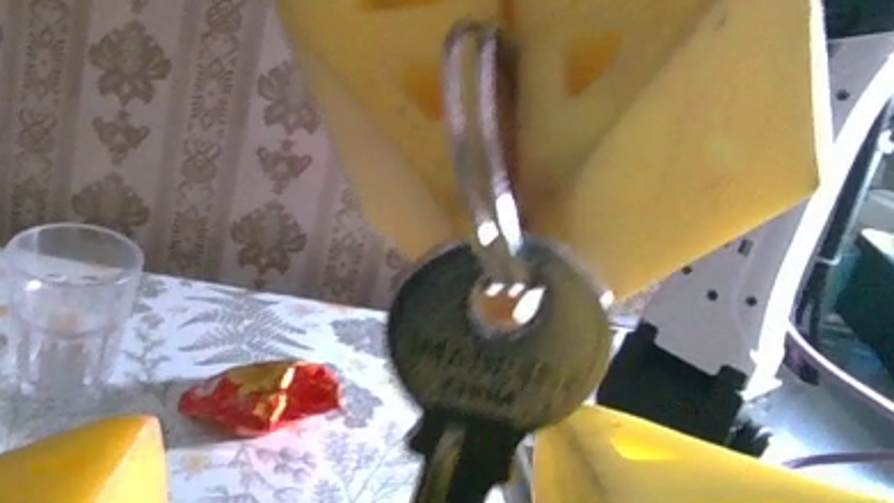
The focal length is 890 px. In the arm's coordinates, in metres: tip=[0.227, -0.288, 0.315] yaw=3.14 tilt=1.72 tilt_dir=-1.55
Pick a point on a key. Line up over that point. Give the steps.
Key: at (495, 360)
Going straight down, the gripper lands at: (349, 453)
Error right in the picture ≈ 0.008 m
Error up in the picture ≈ -0.016 m, ignoring height (the point only appears above the landing spot because of the viewpoint)
Picture right, in the arm's axes = (cos(yaw), sin(yaw)) = (cos(3.14), sin(3.14)) = (-1.000, 0.002)
Picture up, in the arm's axes = (-sin(yaw), cos(yaw)) = (-0.002, -1.000)
Move = error right * picture right + error up * picture up = 0.008 * (-1.000, 0.002) + (-0.016) * (-0.002, -1.000) = (-0.008, 0.016) m
Goal = tip + move = (0.227, -0.288) + (-0.008, 0.016) = (0.219, -0.272) m
Distance to move = sqrt((-0.008)^2 + 0.016^2) = 0.018 m
Lined up before moving (within 0.02 m)? 0.018 < 0.02, so yes
